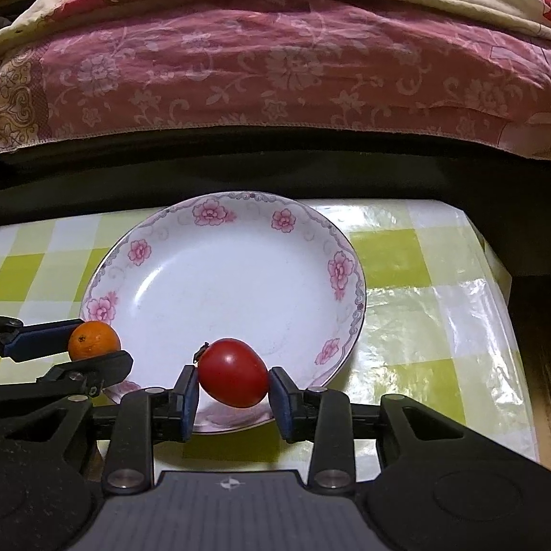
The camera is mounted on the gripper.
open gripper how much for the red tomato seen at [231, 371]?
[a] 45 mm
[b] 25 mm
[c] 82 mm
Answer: b
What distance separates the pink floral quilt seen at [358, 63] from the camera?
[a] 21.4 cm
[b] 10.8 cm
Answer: a
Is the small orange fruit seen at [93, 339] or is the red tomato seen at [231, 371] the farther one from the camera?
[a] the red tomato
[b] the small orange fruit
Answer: b
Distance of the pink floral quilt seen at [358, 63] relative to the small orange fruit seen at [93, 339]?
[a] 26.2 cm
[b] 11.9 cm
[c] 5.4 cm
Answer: a
